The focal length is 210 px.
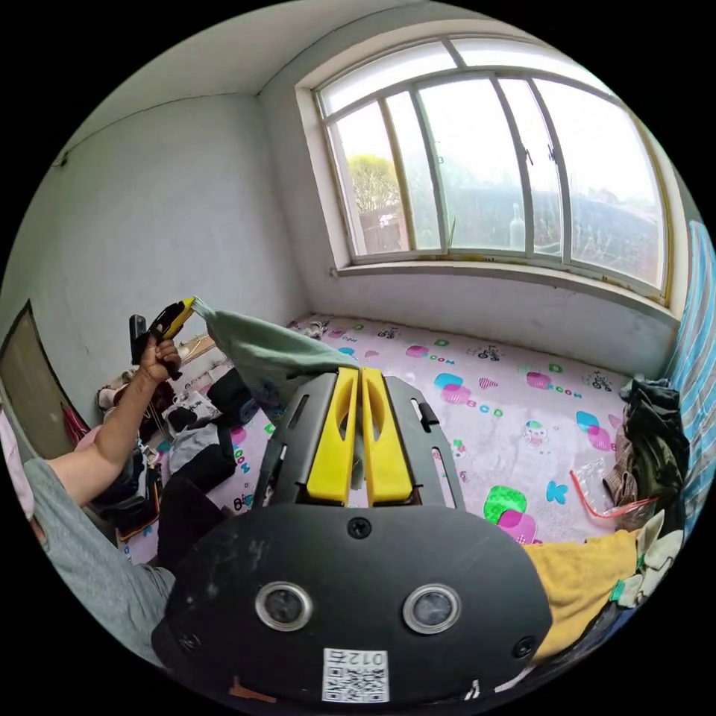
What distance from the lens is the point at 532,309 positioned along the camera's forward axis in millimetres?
1025

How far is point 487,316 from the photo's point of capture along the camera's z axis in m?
1.260

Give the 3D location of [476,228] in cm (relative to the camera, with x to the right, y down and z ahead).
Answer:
(85.2, -96.7, 113.7)

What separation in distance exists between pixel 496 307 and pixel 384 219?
3.737 feet

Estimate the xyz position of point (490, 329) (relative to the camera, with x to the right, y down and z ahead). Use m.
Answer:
(0.955, -0.269, 1.295)

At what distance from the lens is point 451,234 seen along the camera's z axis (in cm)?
126.8

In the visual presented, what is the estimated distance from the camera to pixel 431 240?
1.379 metres

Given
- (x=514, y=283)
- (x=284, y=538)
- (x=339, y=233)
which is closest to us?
(x=284, y=538)

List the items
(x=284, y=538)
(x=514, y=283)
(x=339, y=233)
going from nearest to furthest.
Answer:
(x=284, y=538), (x=514, y=283), (x=339, y=233)

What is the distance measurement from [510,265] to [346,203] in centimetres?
144.1

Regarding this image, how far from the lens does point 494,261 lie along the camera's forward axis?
115.1 centimetres

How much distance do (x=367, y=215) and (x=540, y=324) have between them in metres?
1.616

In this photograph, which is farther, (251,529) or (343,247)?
(343,247)

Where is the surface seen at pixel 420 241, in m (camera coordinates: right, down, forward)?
(0.512, -0.986, 1.435)

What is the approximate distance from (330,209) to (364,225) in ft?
1.087

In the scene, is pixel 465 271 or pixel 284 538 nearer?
pixel 284 538

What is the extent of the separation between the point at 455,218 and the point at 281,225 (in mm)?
1654

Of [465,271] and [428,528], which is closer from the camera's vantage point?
[428,528]

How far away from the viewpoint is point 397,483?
0.063 meters

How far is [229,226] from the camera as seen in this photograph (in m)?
1.464

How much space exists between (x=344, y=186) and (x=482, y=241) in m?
1.268

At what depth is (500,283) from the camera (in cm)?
108.4

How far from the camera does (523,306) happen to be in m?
1.062
